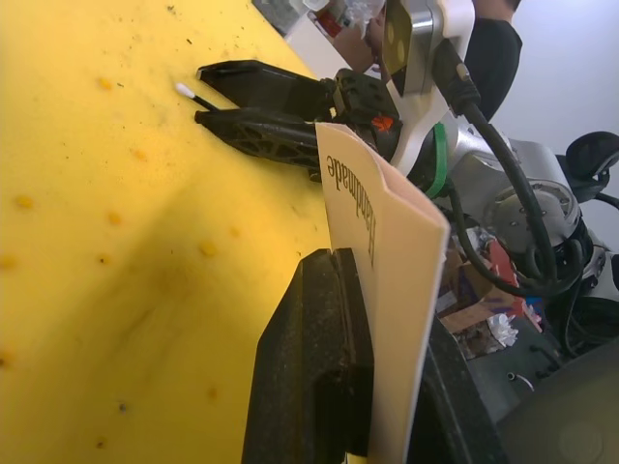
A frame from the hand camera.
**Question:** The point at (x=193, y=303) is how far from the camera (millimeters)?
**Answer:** roughly 130 mm

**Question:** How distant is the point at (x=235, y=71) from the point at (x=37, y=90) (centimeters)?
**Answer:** roughly 9.9 cm

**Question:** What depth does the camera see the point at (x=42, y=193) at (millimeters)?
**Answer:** roughly 112 mm

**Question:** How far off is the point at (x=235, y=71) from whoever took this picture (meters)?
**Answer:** roughly 0.202 m

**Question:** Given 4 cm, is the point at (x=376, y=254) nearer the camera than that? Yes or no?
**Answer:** no

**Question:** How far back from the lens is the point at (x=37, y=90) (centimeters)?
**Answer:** roughly 12.8 cm

